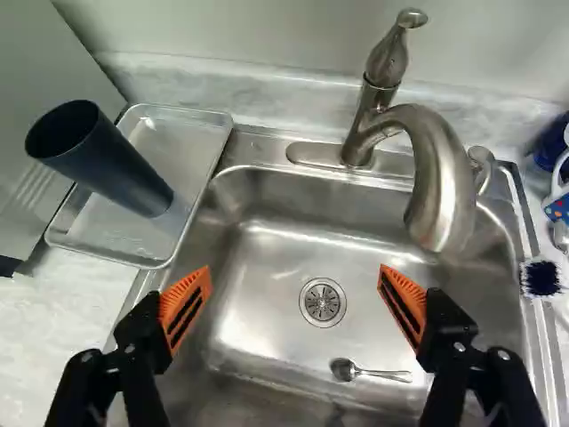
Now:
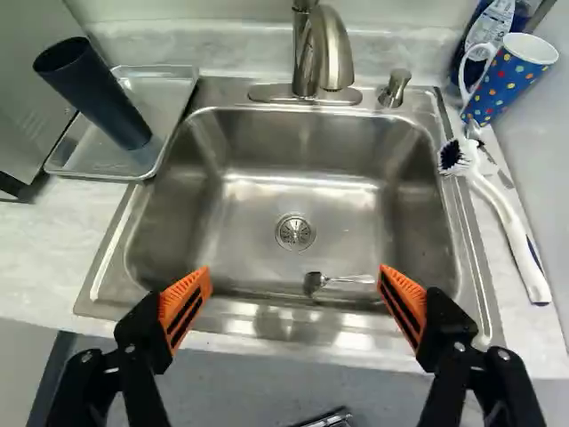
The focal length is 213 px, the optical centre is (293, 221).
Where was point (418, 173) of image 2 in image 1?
[485, 272]
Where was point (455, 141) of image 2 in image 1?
[551, 263]
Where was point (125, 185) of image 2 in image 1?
[137, 269]
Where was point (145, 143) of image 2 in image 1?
[164, 210]
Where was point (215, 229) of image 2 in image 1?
[233, 292]
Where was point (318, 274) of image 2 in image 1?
[347, 363]
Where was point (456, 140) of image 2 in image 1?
[550, 260]
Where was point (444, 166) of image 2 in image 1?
[533, 290]
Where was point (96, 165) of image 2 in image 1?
[106, 234]
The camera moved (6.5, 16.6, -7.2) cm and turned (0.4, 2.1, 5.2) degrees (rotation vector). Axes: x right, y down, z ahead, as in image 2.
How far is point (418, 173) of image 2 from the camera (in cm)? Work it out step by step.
In image 1: (485, 272)
Lens distortion: small
With the camera's turn undone = (485, 272) rotated by (-0.4, -2.1, -5.2) degrees = (475, 255)
Shift in y = 255 - 173 = 82 px
Pixels from centre = 255 - 221 = 34 px
Depth = (focal length * move down - pixels from centre * move ahead) / shift = (213 * 16.6 - 34 * (-7.2)) / 82 = (3535.8 - (-244.8)) / 82 = 3780.6 / 82 = 46.1 cm
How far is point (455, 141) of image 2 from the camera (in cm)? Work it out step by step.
In image 1: (551, 263)
Lens distortion: too large to triangulate
Depth by eye ~ 36.3 cm
